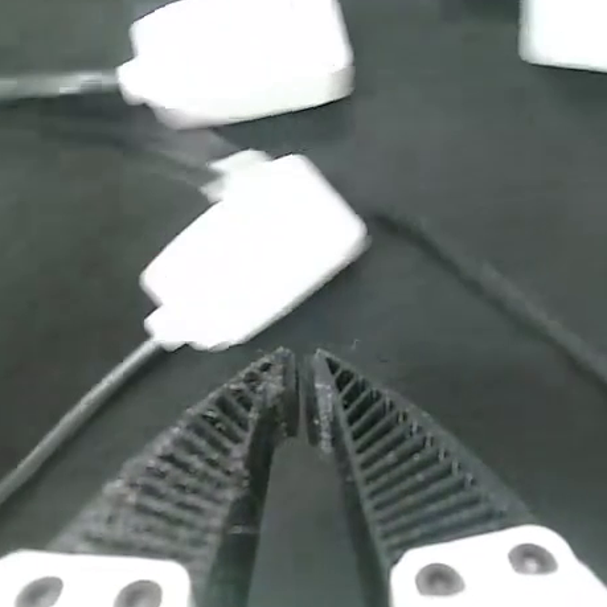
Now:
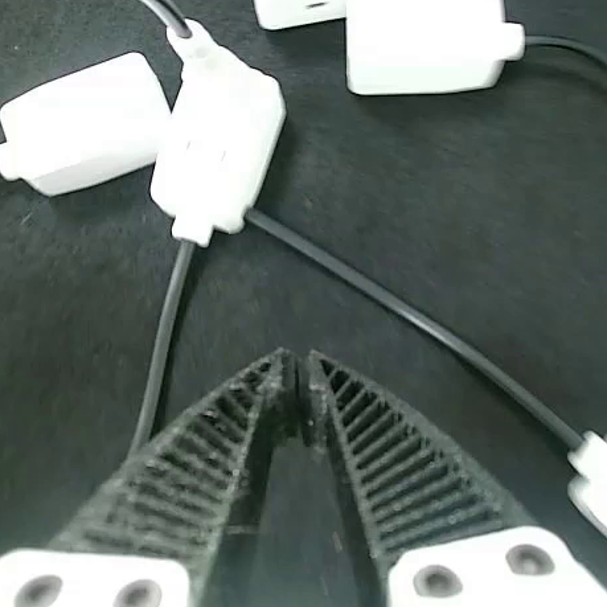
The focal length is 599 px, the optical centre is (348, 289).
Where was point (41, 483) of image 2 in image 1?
[154, 432]
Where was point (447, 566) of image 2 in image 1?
on the gripper
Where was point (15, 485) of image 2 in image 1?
[125, 429]
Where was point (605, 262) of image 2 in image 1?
out of view
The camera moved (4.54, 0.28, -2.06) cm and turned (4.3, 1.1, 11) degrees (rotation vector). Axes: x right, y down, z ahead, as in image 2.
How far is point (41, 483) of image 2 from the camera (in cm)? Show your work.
In image 1: (154, 432)
Lens distortion: small
Corrected for the turn = (154, 432) rotated by (-4.3, -1.1, -11) degrees = (173, 518)
Parallax in x = 173 − 41 = 132 px
Pixels from centre = 173 − 348 = -175 px
Depth = (focal length × move right − pixels from centre × move ahead) / parallax = (599 × 4.54 − (-175) × (-2.06)) / 132 = (2719.46 − 360.5) / 132 = 2358.96 / 132 = 17.9 cm
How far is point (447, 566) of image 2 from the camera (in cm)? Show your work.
In image 1: it moves with the camera, so can't triangulate
Depth by eye ≈ 7.6 cm
